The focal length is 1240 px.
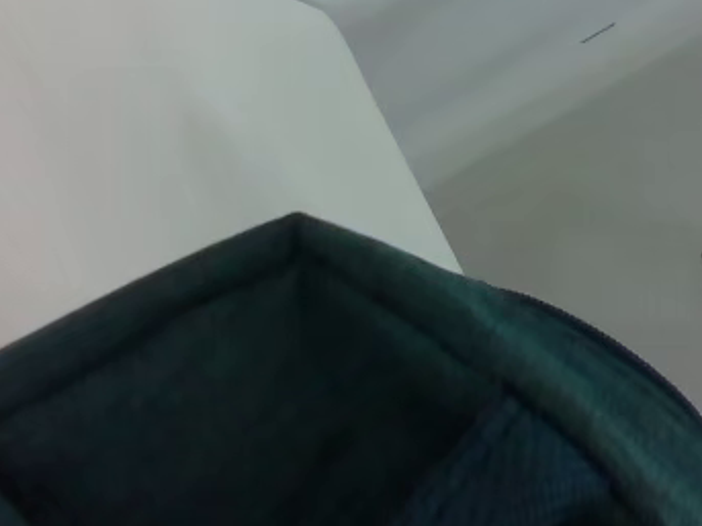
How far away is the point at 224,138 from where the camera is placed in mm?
647

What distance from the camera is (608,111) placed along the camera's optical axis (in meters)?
1.608

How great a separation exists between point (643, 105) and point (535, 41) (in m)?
0.426

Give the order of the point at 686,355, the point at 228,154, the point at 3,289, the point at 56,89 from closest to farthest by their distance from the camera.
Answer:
the point at 3,289
the point at 56,89
the point at 228,154
the point at 686,355

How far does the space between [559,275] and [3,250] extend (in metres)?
1.288

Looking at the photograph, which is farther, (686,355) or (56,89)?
(686,355)

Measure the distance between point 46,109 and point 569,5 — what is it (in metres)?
0.736

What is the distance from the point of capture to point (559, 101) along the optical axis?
1.540 m

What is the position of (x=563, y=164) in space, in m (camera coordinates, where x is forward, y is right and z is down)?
(1.637, 0.282, -0.130)

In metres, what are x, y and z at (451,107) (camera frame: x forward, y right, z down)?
(1.328, 0.107, -0.167)

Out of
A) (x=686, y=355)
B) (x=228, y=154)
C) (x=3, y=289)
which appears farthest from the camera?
(x=686, y=355)

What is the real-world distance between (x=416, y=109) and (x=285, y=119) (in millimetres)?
545

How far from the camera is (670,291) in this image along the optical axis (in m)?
1.633

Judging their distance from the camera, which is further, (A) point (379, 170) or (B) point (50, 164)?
(A) point (379, 170)

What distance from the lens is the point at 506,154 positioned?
1.655 metres

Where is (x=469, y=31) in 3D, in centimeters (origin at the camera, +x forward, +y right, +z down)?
(109.1, 10.5, -20.5)

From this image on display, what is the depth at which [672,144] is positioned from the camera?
1.596m

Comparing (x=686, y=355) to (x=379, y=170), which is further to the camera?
(x=686, y=355)

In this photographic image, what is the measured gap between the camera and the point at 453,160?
160.1cm

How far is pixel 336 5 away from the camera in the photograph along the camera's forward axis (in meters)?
0.894

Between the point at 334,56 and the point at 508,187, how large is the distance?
2.712 ft

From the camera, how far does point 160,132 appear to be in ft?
1.937

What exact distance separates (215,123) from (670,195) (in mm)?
1078
